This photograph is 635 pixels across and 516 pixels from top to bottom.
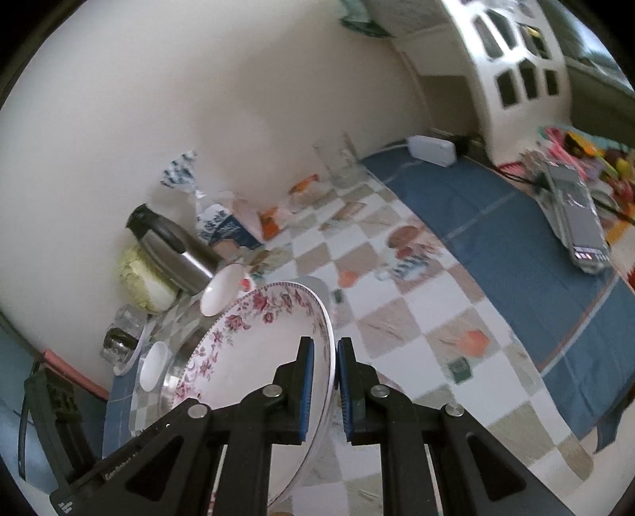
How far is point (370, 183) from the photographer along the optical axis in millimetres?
486

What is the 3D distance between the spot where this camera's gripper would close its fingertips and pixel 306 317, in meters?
0.05

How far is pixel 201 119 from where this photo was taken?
42.9 centimetres

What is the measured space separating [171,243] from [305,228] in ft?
0.99

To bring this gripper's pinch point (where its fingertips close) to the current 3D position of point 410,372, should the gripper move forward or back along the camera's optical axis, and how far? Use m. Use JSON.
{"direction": "forward", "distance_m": 0.097}

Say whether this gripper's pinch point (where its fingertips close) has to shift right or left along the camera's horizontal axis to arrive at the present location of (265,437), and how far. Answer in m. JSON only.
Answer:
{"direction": "left", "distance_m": 0.018}

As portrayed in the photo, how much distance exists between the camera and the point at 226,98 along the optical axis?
16.20 inches

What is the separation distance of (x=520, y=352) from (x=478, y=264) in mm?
122

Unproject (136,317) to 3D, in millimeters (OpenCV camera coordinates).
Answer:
(-644, 133, 655)

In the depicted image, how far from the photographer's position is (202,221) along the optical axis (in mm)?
484

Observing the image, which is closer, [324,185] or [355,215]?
[355,215]

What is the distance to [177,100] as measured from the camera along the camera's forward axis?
1.240 feet

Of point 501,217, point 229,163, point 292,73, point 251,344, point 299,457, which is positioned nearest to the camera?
point 299,457

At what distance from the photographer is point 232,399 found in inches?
6.99

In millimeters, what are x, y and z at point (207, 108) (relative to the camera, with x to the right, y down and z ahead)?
(-267, -397, 416)

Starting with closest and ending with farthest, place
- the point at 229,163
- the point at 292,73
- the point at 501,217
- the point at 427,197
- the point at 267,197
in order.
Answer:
the point at 501,217 < the point at 427,197 < the point at 292,73 < the point at 229,163 < the point at 267,197

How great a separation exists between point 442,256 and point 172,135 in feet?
2.06

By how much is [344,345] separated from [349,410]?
0.131 feet

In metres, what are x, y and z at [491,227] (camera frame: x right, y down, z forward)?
(0.234, -0.072, 0.272)

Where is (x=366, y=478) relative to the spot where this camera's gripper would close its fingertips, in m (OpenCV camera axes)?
(0.040, 0.149, 0.040)

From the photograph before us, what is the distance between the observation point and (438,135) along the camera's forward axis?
50.1 centimetres

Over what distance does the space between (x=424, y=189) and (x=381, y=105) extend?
0.30 meters

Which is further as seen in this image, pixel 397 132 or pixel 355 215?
pixel 397 132

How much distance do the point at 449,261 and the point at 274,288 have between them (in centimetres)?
22.0

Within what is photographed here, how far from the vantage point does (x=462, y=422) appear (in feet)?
0.19

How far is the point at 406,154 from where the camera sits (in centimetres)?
48.5

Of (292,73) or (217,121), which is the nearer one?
(292,73)
